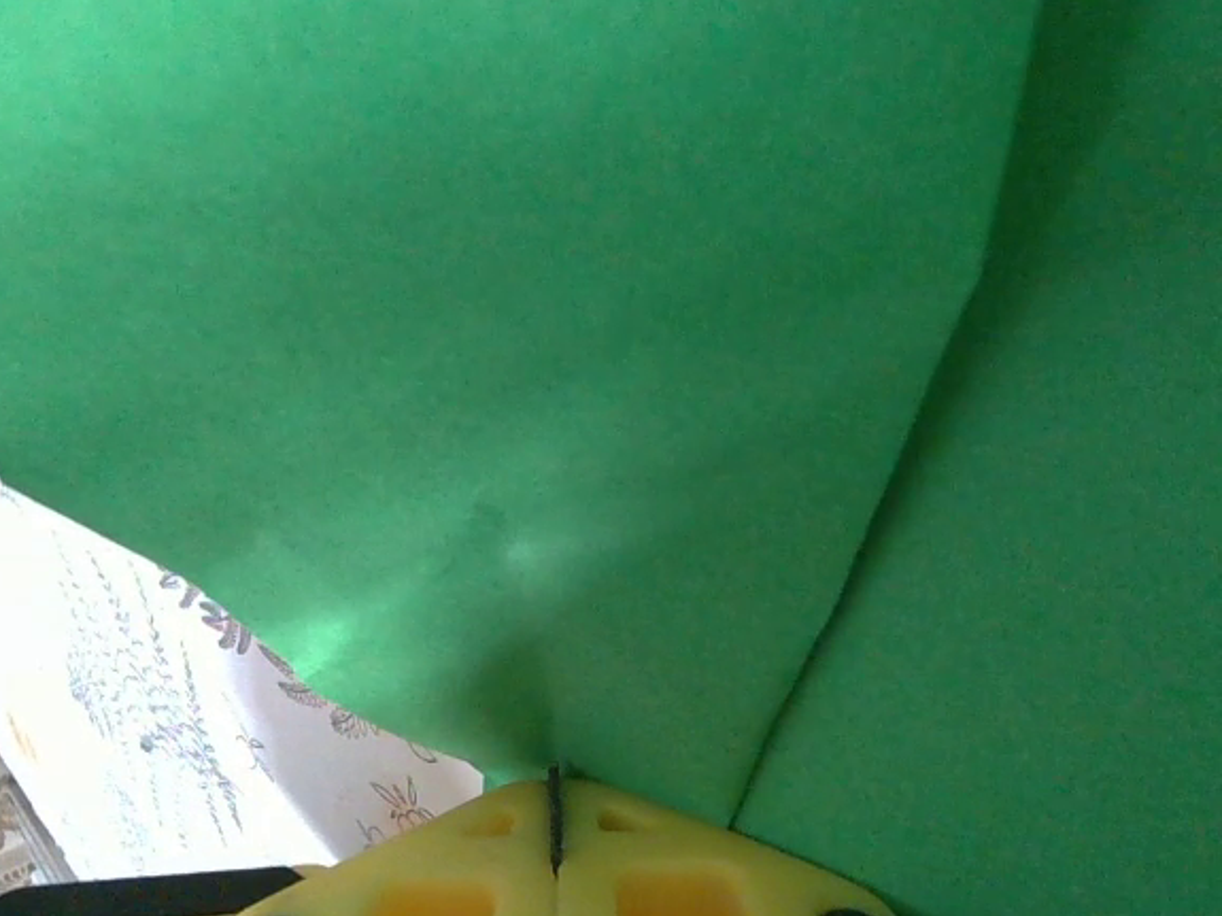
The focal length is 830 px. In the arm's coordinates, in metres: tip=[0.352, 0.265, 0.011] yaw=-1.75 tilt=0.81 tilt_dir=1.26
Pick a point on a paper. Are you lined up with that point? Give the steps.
Paper: pixel (500, 313)
Where the gripper would land if lowered straight down: (572, 810)
Error right in the image ≈ 0.006 m (measured parallel to the ground, though from here the point appears left of the landing spot)
Error up in the image ≈ 0.058 m
Image right, in the arm's axes = (cos(yaw), sin(yaw)) = (cos(-1.75), sin(-1.75)) = (-0.178, -0.984)
Image up, in the arm's axes = (-sin(yaw), cos(yaw)) = (0.984, -0.178)
Move = error right × image right + error up × image up = 0.006 × (-0.178, -0.984) + 0.058 × (0.984, -0.178) = (0.056, -0.016) m
Target = tip + move = (0.352, 0.265) + (0.056, -0.016) = (0.408, 0.249) m
Length of the move = √(0.056² + (-0.016)²) = 0.058 m
Lined up (within 0.02 m)? 0.058 ≥ 0.02, so no
